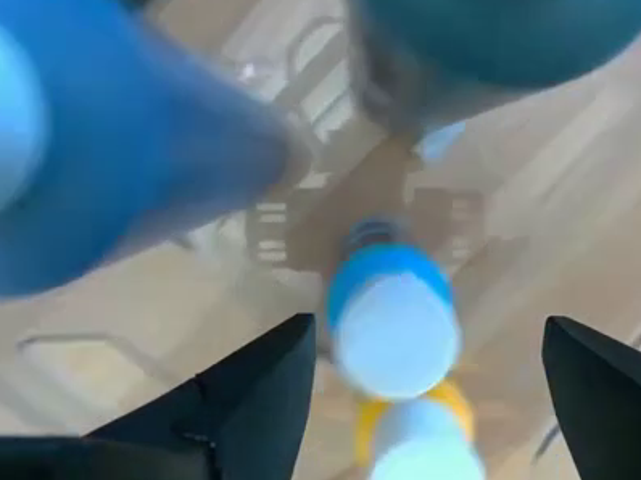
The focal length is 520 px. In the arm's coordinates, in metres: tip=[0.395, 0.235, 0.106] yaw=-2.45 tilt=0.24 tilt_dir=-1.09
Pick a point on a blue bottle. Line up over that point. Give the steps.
Blue bottle: pixel (392, 326)
Spot straight below the gripper: (425, 332)
Error right in the image ≈ -0.008 m
Error up in the image ≈ 0.001 m
Image right, in the arm's axes = (cos(yaw), sin(yaw)) = (cos(-2.45), sin(-2.45)) = (-0.770, -0.638)
Image up, in the arm's axes = (-sin(yaw), cos(yaw)) = (0.638, -0.770)
Move = error right × image right + error up × image up = -0.008 × (-0.770, -0.638) + 0.001 × (0.638, -0.770) = (0.007, 0.004) m
Goal = tip + move = (0.395, 0.235) + (0.007, 0.004) = (0.402, 0.239) m
Length of the move = √(0.007² + 0.004²) = 0.008 m
Lined up before the move (within 0.02 m)? 0.008 < 0.02, so yes
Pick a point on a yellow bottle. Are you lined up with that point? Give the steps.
Yellow bottle: pixel (422, 459)
Spot straight below the gripper: (425, 332)
Error right in the image ≈ -0.001 m
Error up in the image ≈ -0.031 m
Image right, in the arm's axes = (cos(yaw), sin(yaw)) = (cos(-2.45), sin(-2.45)) = (-0.770, -0.638)
Image up, in the arm's axes = (-sin(yaw), cos(yaw)) = (0.638, -0.770)
Move = error right × image right + error up × image up = -0.001 × (-0.770, -0.638) + (-0.031) × (0.638, -0.770) = (-0.019, 0.025) m
Goal = tip + move = (0.395, 0.235) + (-0.019, 0.025) = (0.376, 0.260) m
Length of the move = √((-0.019)² + 0.025²) = 0.031 m
Lined up (within 0.02 m)? 0.031 ≥ 0.02, so no
